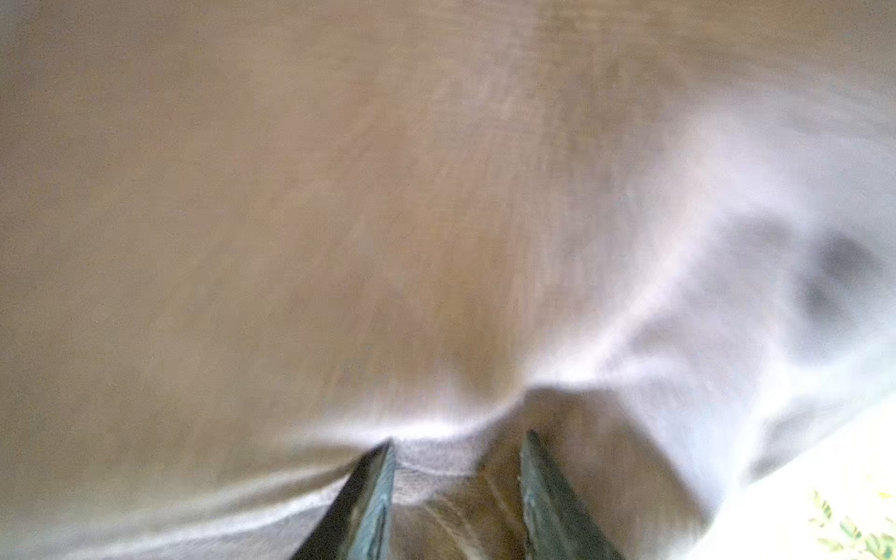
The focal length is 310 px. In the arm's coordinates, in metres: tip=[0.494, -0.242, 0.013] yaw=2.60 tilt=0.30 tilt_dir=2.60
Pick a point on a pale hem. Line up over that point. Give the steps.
Pale hem: at (431, 460)
Going straight down, the gripper lands at: (450, 449)
Offset right in the picture ≈ -0.006 m
Offset up in the picture ≈ -0.004 m
Picture right, in the arm's axes = (cos(yaw), sin(yaw)) = (cos(2.60), sin(2.60)) = (-0.857, 0.516)
Picture up, in the arm's axes = (-sin(yaw), cos(yaw)) = (-0.516, -0.857)
Move = offset right · picture right + offset up · picture up = -0.006 · (-0.857, 0.516) + (-0.004) · (-0.516, -0.857) = (0.007, 0.000) m
New position = tip + move = (0.494, -0.242) + (0.007, 0.000) = (0.501, -0.242) m
Length of the move = √(0.007² + 0.000²) = 0.007 m
Lined up to begin with (within 0.02 m)? 0.007 < 0.02, so yes
